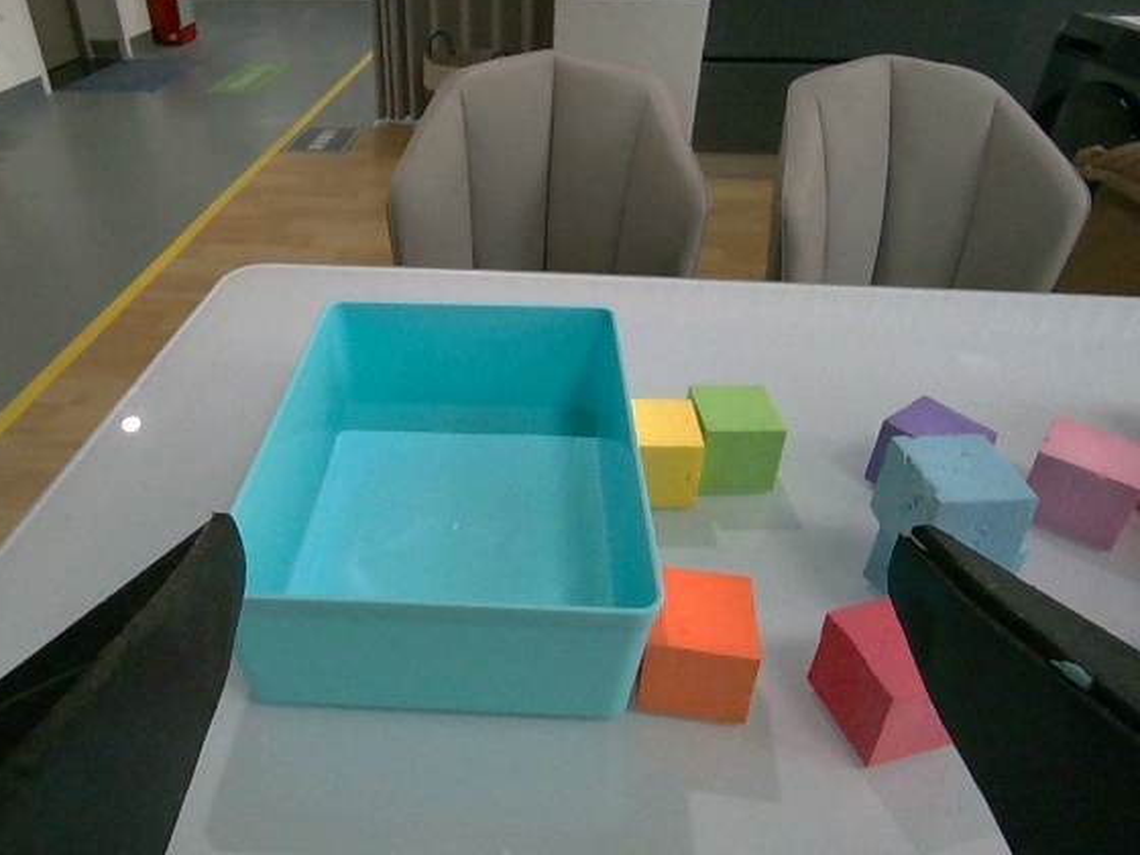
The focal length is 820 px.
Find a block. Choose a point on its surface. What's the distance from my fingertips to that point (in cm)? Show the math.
Where the fingertips would meet: at (558, 549), depth ~ 10.2 cm
Block: at (703, 642), depth ~ 42.7 cm
Ahead = object depth - fingertip depth = 42.7 - 10.2 = 32.5 cm
Right of the fingertips ~ 10.5 cm
Down from the fingertips ~ 11.8 cm
Straight-line distance = sqrt(ahead**2 + right**2 + down**2) = sqrt(32.5**2 + 10.5**2 + 11.8**2) = 36.1 cm
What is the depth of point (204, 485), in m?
0.637
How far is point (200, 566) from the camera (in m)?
0.088
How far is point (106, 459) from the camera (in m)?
0.667
